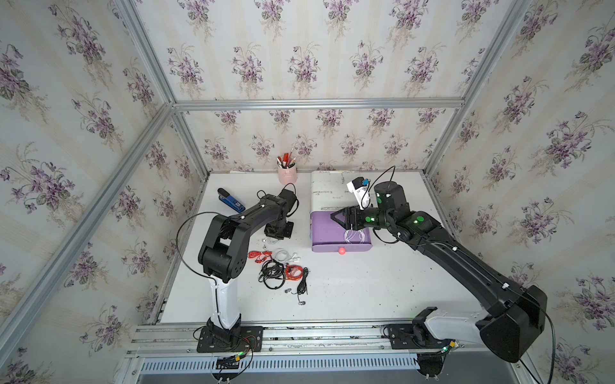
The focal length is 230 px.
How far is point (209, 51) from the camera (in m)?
0.832
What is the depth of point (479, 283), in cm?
43.7
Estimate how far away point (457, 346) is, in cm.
71.4
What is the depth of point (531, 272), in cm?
72.0
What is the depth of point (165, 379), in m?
1.105
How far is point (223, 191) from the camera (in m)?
1.088
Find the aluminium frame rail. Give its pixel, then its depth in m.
(179, 105), 0.953 m
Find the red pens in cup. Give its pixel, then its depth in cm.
(285, 161), 113.7 cm
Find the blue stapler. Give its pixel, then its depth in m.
(224, 196), 1.075 m
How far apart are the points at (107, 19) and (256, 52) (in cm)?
42.5
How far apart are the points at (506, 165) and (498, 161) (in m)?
0.035
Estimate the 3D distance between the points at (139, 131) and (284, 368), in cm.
89.9
